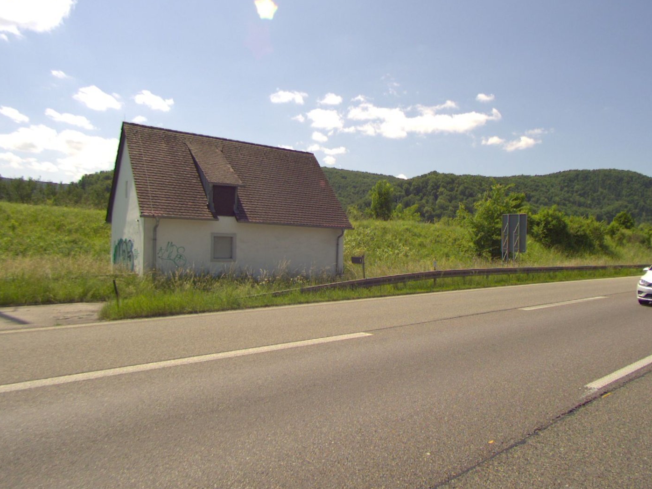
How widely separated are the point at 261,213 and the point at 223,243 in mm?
2145

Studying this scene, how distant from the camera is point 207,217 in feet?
63.2

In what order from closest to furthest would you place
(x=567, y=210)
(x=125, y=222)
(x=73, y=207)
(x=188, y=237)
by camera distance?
(x=188, y=237) → (x=125, y=222) → (x=73, y=207) → (x=567, y=210)

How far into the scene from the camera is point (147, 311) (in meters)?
10.8

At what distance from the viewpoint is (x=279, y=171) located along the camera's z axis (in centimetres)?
2402

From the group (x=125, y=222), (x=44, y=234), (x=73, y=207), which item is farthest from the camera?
(x=73, y=207)

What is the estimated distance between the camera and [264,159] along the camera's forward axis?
2416 cm

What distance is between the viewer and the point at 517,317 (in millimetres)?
10568

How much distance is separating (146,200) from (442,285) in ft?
40.1

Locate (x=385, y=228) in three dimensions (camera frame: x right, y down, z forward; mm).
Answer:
(4589, -1192, 35908)

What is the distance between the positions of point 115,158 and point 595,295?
2098 cm

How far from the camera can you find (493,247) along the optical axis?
31377 millimetres

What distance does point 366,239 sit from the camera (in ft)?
113

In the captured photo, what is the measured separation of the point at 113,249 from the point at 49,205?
42.3ft

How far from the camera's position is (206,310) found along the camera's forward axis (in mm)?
11705

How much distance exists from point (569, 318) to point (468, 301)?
371cm

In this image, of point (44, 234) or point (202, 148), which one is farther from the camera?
point (44, 234)

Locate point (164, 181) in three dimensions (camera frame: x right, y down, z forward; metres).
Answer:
(-6.86, -2.58, 19.56)

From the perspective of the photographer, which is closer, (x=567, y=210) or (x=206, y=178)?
(x=206, y=178)

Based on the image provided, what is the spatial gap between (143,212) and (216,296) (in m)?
7.39

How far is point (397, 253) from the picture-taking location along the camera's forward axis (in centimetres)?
3325

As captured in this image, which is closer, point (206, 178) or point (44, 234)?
point (206, 178)

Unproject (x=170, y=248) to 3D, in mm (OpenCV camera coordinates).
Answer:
(-6393, 176, 18947)
